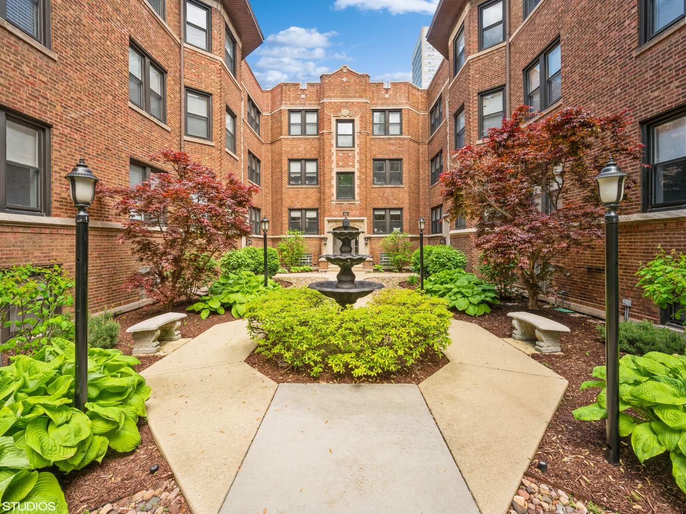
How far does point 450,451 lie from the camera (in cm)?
243

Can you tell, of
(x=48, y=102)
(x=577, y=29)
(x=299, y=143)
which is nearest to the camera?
(x=48, y=102)

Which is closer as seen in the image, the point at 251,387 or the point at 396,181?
the point at 251,387

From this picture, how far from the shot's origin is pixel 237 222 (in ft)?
24.1

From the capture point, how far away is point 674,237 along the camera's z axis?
522 cm

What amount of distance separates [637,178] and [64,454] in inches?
352

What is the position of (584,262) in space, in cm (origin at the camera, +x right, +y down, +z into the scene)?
(569, 14, 714)

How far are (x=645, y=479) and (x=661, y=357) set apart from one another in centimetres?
104

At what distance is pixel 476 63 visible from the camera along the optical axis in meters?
11.3

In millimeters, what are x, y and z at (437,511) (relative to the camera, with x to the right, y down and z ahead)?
(587, 1581, 1892)

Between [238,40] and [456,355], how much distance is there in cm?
1582

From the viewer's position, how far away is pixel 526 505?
6.58ft

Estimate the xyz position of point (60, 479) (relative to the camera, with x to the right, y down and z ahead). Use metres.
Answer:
(-2.03, 1.61, 2.22)

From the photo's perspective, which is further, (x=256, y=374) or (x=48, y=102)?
(x=48, y=102)

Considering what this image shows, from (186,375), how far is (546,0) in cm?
1233

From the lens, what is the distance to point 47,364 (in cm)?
264

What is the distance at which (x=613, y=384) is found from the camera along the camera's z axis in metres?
2.33

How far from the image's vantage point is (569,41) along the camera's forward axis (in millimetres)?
7542

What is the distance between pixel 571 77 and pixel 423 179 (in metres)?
10.9

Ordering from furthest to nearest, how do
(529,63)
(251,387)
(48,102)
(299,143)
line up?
(299,143) → (529,63) → (48,102) → (251,387)

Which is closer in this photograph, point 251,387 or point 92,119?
point 251,387

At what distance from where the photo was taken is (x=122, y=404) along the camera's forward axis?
2.69 metres

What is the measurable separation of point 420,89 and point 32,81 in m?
18.1
